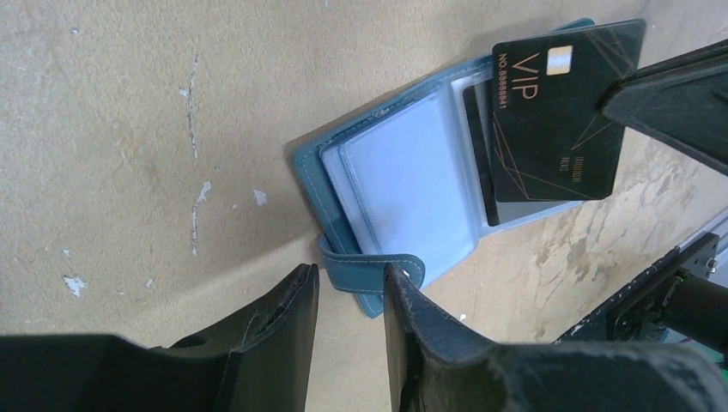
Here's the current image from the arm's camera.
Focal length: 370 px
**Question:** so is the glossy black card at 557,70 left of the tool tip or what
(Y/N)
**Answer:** N.

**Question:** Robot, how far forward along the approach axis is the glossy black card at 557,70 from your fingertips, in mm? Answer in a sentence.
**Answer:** Along the tool axis, the glossy black card at 557,70 sits beyond the tool tip by 64 mm.

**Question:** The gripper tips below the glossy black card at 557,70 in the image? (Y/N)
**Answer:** Y.

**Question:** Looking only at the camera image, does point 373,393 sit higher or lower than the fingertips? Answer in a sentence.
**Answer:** In the camera image, point 373,393 appears lower than the fingertips.

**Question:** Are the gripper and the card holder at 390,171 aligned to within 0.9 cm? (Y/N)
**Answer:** N.

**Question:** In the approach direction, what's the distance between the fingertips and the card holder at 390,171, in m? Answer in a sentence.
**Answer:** Along the gripper's pointing direction, the card holder at 390,171 lies ahead of the fingertips by 0.045 m.

